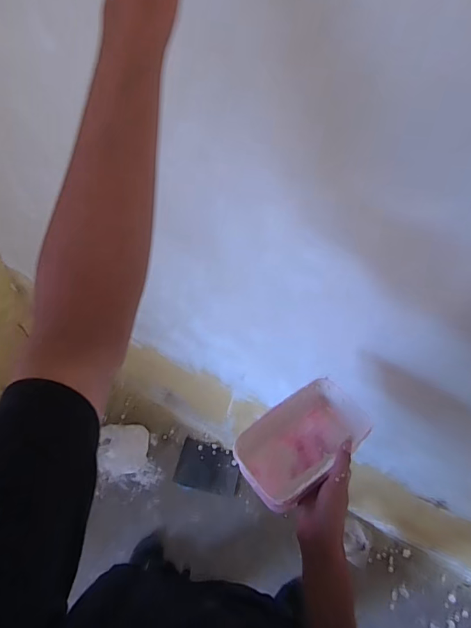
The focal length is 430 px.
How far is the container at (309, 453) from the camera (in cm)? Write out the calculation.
Edge pixels: (251, 488), (348, 399)
Real size: about 19.4 cm
Apparent size = sqrt((348 - 251)^2 + (488 - 399)^2) = 132 px
Distance from the camera = focal length * real size / apparent size = 430 * 19.4 / 132 = 63.2 cm
